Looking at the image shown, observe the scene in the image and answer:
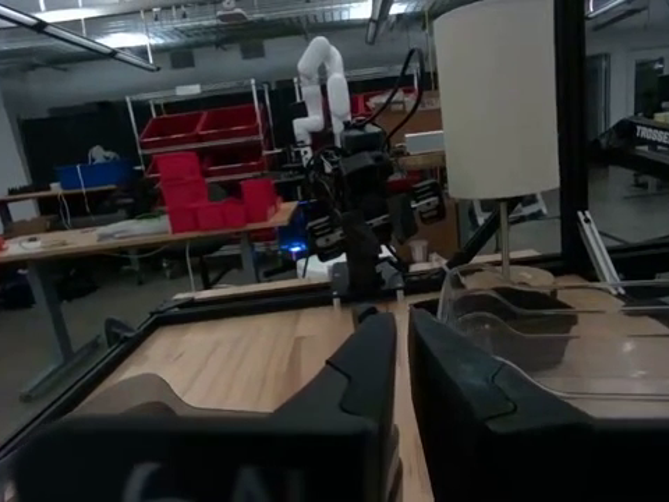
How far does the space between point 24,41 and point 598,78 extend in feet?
19.483

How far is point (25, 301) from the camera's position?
13.159 feet

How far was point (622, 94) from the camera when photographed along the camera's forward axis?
15.343 feet

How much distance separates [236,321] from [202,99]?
3.763 metres

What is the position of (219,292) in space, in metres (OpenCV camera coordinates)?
(-0.230, 0.084, 0.932)

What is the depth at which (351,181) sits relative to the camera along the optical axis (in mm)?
585

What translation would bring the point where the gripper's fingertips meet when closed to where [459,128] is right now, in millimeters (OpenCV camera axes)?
(153, -187, 498)

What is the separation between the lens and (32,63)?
4.803 meters

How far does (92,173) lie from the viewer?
369.8 cm

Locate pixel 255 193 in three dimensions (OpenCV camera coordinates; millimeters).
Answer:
(-395, -294, 2336)

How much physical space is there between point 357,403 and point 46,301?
320.0 centimetres

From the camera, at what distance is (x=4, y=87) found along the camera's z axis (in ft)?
16.038

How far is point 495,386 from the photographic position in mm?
65

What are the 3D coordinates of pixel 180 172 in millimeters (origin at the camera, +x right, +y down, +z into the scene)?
(-743, -382, 2252)

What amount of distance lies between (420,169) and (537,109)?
1.771 meters

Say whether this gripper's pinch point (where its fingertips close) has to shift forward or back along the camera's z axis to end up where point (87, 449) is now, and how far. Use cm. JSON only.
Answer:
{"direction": "back", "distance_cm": 7.4}

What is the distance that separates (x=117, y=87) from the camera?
16.508 feet

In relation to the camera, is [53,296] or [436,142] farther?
[53,296]

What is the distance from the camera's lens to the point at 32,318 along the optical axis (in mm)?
3882

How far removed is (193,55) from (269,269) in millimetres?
2928

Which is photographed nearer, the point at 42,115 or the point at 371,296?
the point at 371,296

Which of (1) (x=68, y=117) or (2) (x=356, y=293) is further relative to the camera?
(1) (x=68, y=117)

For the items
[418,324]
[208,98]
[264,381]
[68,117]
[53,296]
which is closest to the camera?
[418,324]

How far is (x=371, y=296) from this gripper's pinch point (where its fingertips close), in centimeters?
66.3

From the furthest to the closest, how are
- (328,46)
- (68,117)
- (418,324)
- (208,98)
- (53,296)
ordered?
(68,117) → (208,98) → (53,296) → (328,46) → (418,324)

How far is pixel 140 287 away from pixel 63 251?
1.963m

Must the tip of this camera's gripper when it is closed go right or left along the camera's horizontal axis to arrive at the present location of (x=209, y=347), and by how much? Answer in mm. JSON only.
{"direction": "left", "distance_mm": 199}
